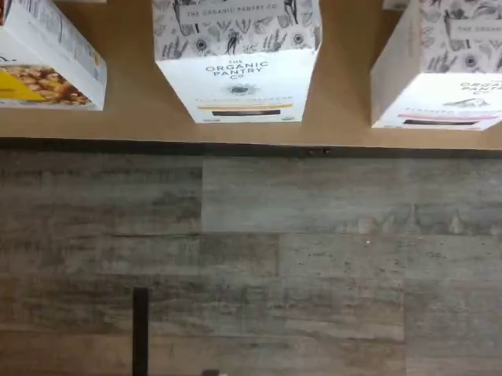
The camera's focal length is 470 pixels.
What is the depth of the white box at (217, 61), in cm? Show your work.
Real span ≈ 12.0 cm
Edges: (156, 61), (314, 61)
Apparent span = 314 − 156 = 158 px
Distance = focal length × real span ÷ apparent span = 470 × 12.0 ÷ 158 = 35.7 cm
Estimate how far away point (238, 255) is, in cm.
58.5
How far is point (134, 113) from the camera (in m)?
0.535
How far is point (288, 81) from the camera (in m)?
0.402
